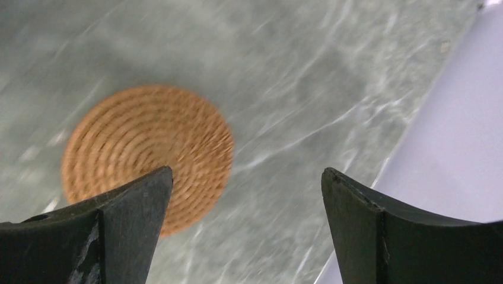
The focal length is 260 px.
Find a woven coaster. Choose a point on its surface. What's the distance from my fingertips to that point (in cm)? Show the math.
Where the fingertips would meet: at (246, 173), depth ≈ 14.9 cm
Woven coaster: at (154, 127), depth ≈ 14.9 cm
Ahead = object depth − fingertip depth = 14.9 − 14.9 = 0.0 cm
Right of the fingertips ≈ -5.3 cm
Down from the fingertips ≈ -2.6 cm
Distance = √(ahead² + right² + down²) = √(0.0² + (-5.3)² + (-2.6)²) = 5.9 cm
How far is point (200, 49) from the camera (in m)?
0.154
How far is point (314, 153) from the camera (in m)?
0.228
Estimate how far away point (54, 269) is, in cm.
6.4
